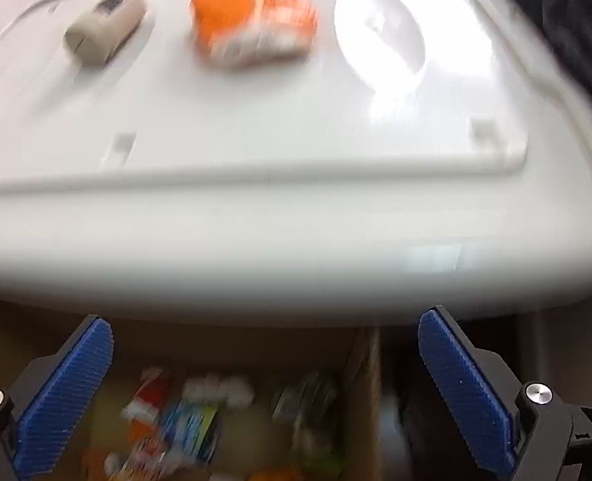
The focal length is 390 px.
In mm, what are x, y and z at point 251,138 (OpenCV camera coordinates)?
(-25, -58, 215)

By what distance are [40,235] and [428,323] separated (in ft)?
0.668

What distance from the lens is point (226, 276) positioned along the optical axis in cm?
16.8

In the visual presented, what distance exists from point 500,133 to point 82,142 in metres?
0.273

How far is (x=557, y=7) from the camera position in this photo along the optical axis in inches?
8.37

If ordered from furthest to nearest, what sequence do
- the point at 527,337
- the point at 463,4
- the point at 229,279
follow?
the point at 527,337
the point at 463,4
the point at 229,279

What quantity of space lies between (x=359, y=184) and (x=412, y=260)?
0.051 m

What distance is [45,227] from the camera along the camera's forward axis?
192 mm

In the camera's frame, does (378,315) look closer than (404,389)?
Yes

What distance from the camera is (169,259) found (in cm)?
17.2

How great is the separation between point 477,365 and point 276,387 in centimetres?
41.2

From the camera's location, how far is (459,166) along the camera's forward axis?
0.192 metres

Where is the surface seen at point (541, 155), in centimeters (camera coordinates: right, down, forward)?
(15.1, -4.8, 19.6)

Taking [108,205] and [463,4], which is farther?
[463,4]

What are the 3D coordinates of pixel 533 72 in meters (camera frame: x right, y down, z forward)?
(0.179, -0.119, 0.225)

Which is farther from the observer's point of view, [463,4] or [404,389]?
[404,389]

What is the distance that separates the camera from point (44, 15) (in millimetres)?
368

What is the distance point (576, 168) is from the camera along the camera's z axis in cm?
18.9

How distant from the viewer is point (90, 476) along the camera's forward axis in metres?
0.396

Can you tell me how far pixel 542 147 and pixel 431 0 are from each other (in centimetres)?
19.1

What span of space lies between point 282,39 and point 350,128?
0.082 metres

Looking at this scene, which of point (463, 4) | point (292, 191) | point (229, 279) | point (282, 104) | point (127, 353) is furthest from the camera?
point (127, 353)

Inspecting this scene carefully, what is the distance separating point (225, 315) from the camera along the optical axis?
0.180 meters
